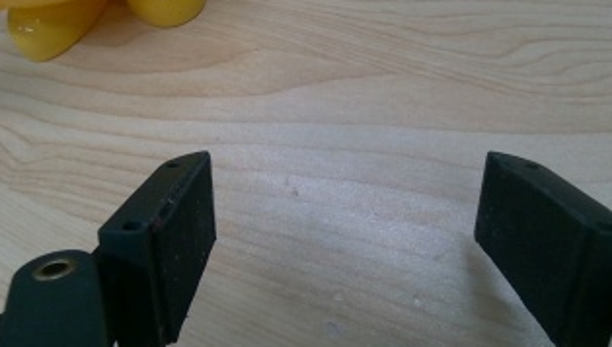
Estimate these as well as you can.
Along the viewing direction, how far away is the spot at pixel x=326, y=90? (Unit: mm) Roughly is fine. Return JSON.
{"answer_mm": 149}

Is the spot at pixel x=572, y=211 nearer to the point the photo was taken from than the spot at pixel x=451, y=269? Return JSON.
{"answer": true}

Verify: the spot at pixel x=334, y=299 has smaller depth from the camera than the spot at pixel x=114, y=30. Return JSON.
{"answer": true}

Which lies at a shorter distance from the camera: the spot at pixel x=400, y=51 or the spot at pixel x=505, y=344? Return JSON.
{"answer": "spot at pixel x=505, y=344"}

